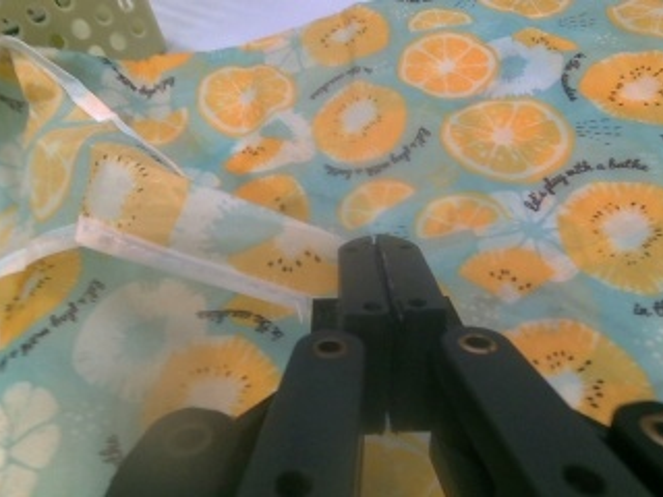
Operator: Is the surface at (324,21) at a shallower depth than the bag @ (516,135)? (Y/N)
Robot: N
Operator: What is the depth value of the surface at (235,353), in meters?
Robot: 0.149
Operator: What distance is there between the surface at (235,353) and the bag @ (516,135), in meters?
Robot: 0.150
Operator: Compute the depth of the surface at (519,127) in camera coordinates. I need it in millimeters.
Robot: 200
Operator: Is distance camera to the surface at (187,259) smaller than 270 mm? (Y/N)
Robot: Y
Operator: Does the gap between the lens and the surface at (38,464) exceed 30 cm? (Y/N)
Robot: N
